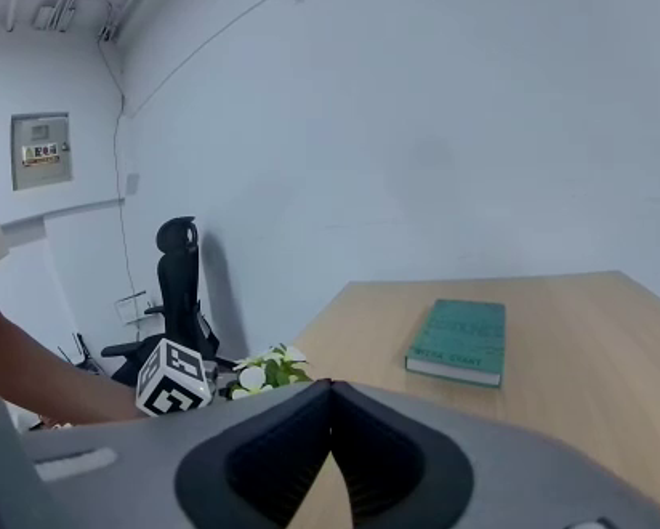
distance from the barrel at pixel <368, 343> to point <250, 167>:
Can't see any barrel.
distance camera to the book:
408 mm.
closest between the plant and point <117, 323>:
The plant.
